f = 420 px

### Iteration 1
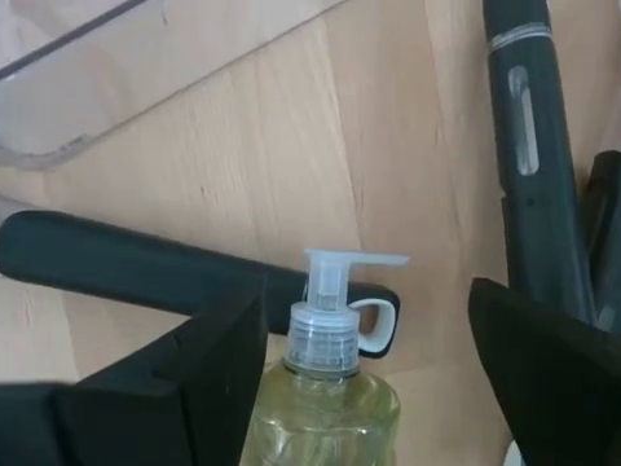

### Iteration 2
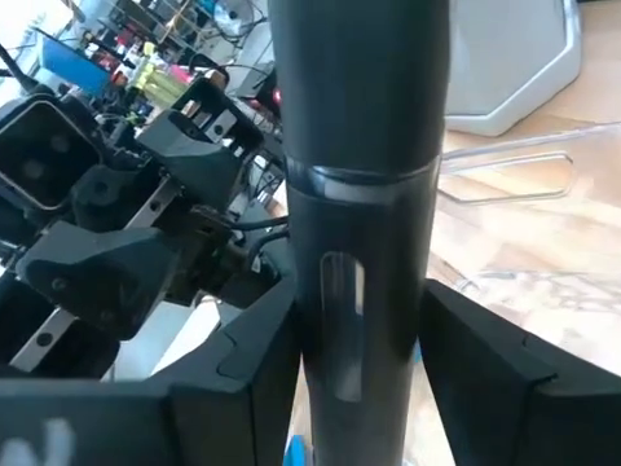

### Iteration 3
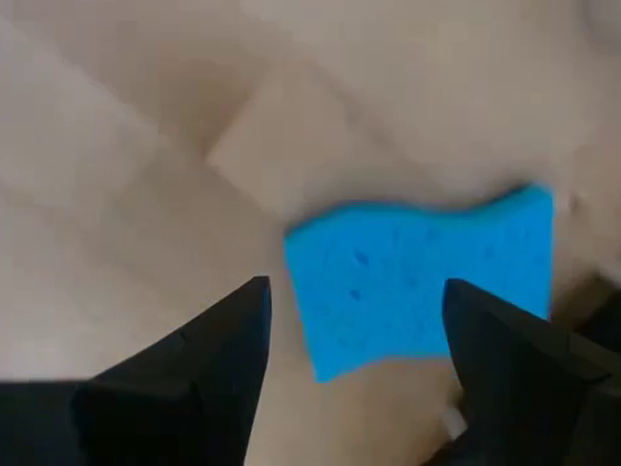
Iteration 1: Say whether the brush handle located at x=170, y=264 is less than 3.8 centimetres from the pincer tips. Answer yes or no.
no

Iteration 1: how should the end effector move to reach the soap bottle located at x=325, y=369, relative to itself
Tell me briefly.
You'd move 1.0 centimetres to the left, 3.6 centimetres down and 1.9 centimetres forward.

